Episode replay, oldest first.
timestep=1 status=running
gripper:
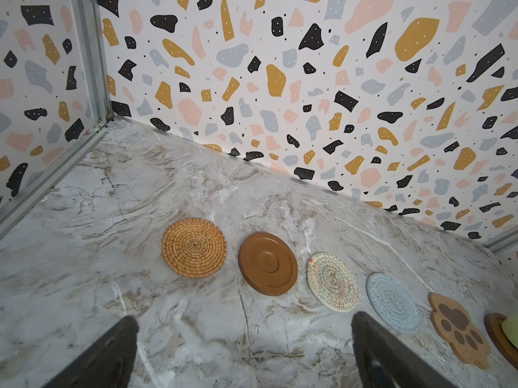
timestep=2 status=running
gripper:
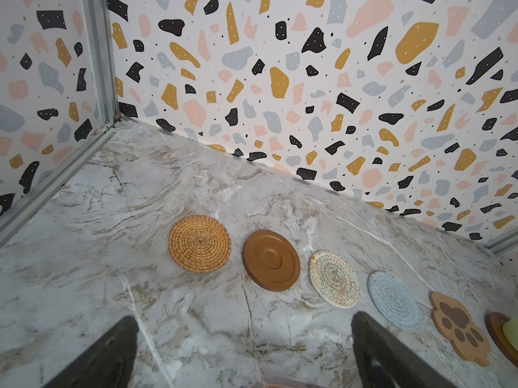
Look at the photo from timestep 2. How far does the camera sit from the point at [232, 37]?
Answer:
Seen from the camera, the point at [232, 37] lies at a depth of 438 mm.
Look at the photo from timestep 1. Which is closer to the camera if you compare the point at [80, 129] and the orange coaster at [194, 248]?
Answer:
Comparing the point at [80, 129] with the orange coaster at [194, 248], the nearer to the camera is the orange coaster at [194, 248].
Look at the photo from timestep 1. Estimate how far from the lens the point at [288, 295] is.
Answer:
The distance from the camera to the point at [288, 295] comes out to 364 mm.
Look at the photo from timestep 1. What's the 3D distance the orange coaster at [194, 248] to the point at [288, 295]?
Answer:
The estimated distance from the point at [288, 295] to the orange coaster at [194, 248] is 176 mm.
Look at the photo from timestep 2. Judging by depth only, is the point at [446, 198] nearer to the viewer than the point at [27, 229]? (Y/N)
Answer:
N
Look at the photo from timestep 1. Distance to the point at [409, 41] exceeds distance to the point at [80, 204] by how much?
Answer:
Depth-wise, the point at [409, 41] exceeds the point at [80, 204] by 101 mm.
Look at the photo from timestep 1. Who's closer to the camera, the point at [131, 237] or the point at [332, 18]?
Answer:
The nearer to the camera, of the point at [131, 237] and the point at [332, 18], is the point at [131, 237].
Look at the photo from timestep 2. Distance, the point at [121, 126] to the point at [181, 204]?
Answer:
Straight-line distance, the point at [121, 126] to the point at [181, 204]: 254 mm.
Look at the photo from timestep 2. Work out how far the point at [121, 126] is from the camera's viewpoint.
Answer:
From where the picture was taken, the point at [121, 126] is about 493 mm away.
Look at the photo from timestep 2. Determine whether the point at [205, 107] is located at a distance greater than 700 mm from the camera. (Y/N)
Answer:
N
